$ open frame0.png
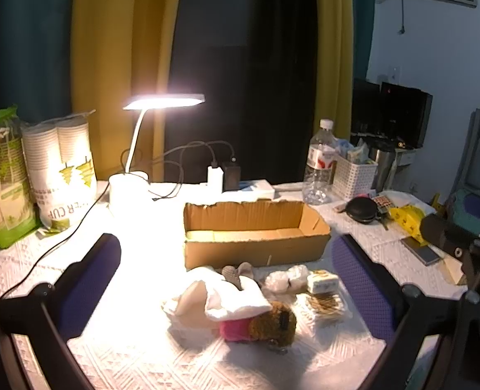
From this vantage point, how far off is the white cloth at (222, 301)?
29.5 centimeters
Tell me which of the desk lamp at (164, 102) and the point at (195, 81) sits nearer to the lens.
the desk lamp at (164, 102)
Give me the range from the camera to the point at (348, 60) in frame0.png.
104.7 centimeters
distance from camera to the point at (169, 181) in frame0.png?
91.1 centimeters
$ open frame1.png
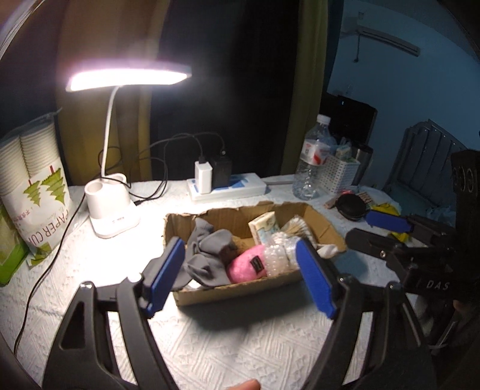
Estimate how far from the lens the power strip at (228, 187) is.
42.3 centimeters
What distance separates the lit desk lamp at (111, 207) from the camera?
28.8 centimeters
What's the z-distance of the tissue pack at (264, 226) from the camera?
28.1 centimeters
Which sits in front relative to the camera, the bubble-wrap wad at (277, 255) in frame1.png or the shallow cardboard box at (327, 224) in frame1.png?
the bubble-wrap wad
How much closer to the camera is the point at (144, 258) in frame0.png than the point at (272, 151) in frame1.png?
58.9 centimeters
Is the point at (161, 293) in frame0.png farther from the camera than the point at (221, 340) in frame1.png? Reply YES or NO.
YES
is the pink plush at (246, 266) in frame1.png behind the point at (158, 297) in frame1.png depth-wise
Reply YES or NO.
YES
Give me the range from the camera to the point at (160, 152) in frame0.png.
74.2 centimeters
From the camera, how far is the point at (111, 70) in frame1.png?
10.9 centimeters
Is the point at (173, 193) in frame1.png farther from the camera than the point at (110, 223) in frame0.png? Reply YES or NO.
NO
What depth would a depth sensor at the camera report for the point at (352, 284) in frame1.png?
6.6 centimeters
